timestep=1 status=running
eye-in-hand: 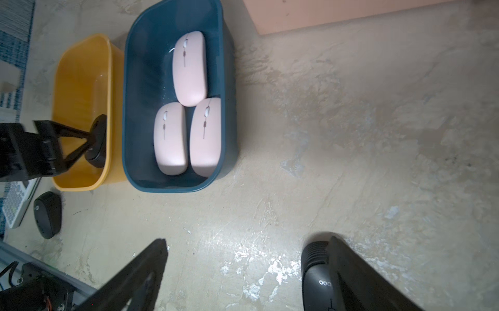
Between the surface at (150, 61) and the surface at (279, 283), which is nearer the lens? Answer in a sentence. The closer one is the surface at (279, 283).
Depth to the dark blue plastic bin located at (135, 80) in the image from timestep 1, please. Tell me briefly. 10.7 inches or so.
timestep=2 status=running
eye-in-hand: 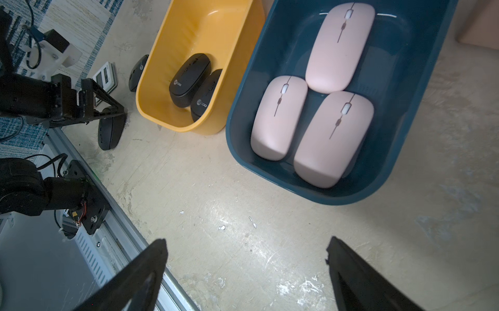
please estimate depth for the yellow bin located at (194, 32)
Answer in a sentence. That's 13.4 inches.
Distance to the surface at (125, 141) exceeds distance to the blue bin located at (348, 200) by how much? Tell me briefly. By about 9.4 inches.
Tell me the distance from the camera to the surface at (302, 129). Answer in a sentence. I'd estimate 9.3 inches.
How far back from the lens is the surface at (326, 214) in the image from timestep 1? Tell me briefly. Around 8.4 inches.
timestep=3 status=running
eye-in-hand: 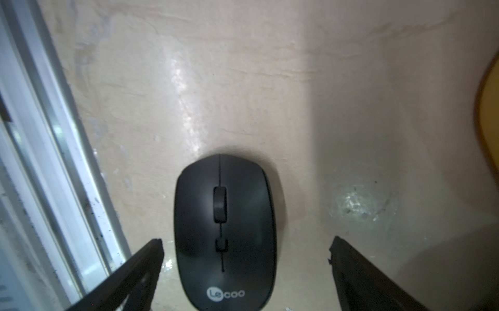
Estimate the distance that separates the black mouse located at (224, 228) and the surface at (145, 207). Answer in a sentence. I'd say 2.5 inches.
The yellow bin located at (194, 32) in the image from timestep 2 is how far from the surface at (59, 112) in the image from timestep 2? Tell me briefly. Roughly 10.3 inches in a straight line.
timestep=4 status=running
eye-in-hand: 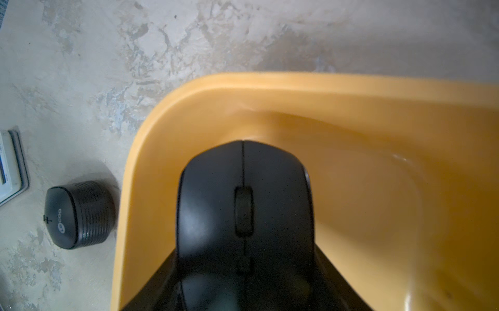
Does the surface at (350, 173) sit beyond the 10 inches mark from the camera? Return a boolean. false
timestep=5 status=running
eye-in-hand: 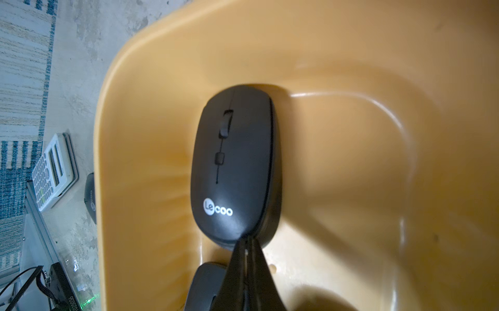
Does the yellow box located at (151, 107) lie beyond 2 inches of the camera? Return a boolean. true
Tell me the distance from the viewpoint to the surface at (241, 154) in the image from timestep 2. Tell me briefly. 8.2 inches or so.
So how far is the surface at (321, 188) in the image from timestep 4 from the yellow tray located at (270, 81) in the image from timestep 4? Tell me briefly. 3.2 inches or so.
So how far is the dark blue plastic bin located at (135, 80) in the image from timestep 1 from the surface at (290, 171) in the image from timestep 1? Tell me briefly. ~10.5 inches
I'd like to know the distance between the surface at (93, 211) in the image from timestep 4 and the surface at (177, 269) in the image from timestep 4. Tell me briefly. Close to 5.5 inches.
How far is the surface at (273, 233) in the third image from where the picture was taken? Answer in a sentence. I'd say 3.8 inches.
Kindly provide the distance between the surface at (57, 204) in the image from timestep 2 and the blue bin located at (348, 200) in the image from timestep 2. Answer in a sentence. The distance is about 20.2 inches.
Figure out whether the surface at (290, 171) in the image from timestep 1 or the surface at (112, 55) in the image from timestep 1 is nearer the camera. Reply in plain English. Looks like the surface at (290, 171) in the image from timestep 1.
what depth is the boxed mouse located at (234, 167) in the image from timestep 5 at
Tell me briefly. About 3.8 inches from the camera.
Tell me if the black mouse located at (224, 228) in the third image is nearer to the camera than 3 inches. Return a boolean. false
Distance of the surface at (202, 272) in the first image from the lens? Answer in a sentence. Its depth is about 10.5 inches.
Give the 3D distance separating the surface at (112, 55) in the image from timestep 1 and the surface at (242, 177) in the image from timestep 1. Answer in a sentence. It comes to 10.8 inches.
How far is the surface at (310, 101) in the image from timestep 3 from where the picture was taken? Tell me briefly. Looks like 4.0 inches.
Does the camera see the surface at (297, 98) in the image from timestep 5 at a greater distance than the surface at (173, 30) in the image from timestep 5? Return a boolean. true
